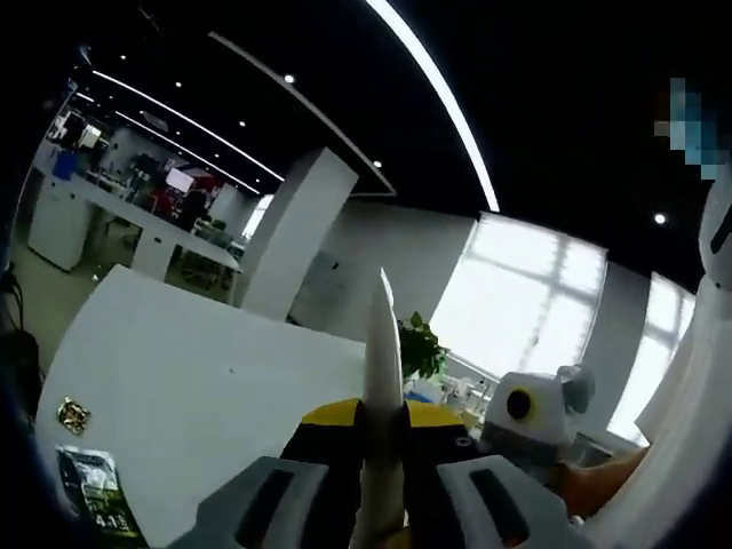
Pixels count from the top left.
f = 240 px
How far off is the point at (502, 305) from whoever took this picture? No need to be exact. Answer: Approximately 8 ft.
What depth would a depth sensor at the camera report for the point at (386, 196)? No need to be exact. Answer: Its depth is about 12 ft.
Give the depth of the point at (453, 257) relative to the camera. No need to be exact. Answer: 9 ft, roughly.
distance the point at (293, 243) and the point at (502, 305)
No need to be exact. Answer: It comes to 8 ft.
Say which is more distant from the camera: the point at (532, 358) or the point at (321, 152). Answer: The point at (321, 152) is further away.
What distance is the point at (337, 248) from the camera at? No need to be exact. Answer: The camera is 13 ft from the point at (337, 248).
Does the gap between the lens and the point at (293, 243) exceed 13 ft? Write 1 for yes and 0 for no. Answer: 0
